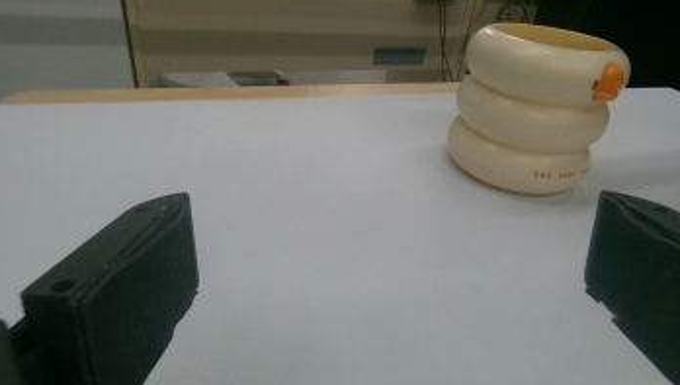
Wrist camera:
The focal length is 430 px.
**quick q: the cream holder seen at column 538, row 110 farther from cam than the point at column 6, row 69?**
no

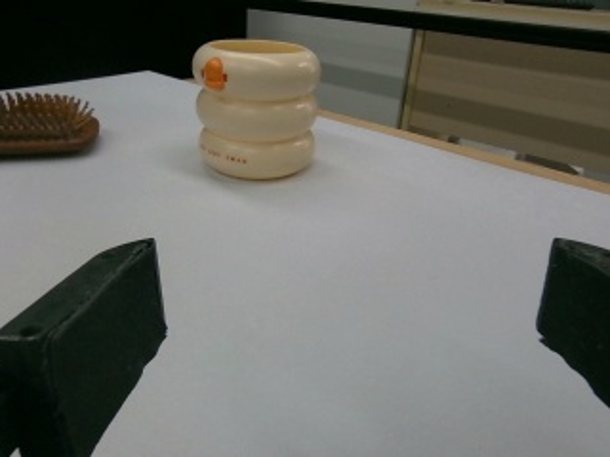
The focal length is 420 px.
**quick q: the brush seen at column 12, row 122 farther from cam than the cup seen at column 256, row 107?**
yes

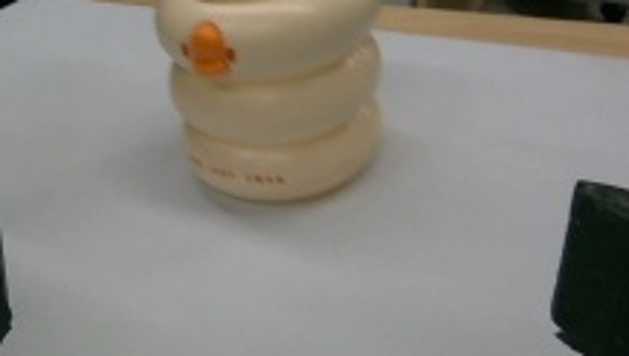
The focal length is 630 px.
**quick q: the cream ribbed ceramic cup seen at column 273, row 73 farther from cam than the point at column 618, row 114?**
no

